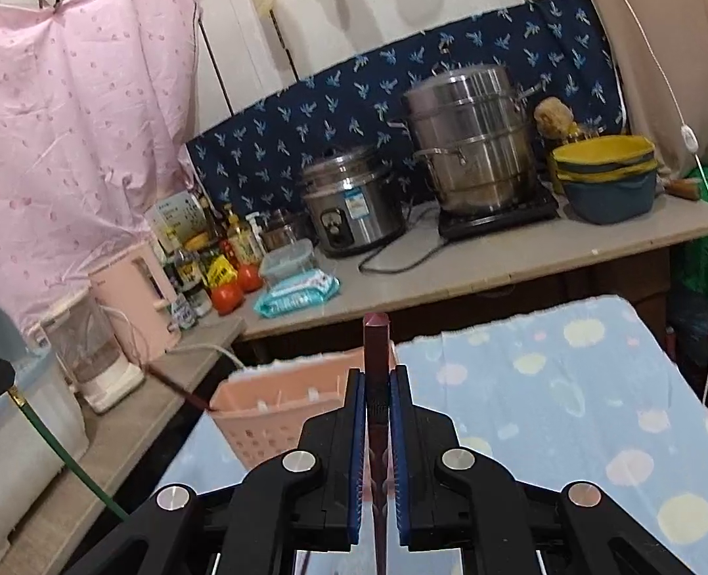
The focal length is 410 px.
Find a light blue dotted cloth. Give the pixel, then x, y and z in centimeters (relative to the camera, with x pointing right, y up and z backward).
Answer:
(573, 418), at (23.4, -14.2, -37.5)

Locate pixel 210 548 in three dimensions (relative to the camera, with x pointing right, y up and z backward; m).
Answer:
(-0.029, -0.051, -0.064)

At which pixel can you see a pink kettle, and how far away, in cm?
(140, 300), 81.0 cm

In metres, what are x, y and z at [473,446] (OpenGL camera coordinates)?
(0.125, -0.171, -0.399)

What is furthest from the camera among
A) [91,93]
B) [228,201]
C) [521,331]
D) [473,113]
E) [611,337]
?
[228,201]

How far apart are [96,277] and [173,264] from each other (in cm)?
39.1

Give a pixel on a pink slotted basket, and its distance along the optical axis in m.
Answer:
(278,411), 0.340 m

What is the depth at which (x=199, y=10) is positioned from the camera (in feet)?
3.922

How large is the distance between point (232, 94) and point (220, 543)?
1533 mm

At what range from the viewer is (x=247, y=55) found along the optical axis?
4.120 ft

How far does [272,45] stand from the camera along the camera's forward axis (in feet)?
4.011

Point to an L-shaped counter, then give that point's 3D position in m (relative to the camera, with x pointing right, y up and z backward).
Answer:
[508,260], at (0.289, 0.050, -0.727)

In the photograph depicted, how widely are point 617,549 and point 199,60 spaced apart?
165.8 cm

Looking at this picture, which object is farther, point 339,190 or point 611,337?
point 339,190

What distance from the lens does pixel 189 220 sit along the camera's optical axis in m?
1.325

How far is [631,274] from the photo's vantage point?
71.6 centimetres

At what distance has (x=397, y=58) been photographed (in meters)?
1.063

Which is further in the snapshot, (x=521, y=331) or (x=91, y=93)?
(x=91, y=93)

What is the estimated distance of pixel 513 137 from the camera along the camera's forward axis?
795 mm

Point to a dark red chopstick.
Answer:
[377, 497]

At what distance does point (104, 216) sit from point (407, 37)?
3.308 ft

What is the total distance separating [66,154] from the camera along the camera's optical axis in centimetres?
85.7
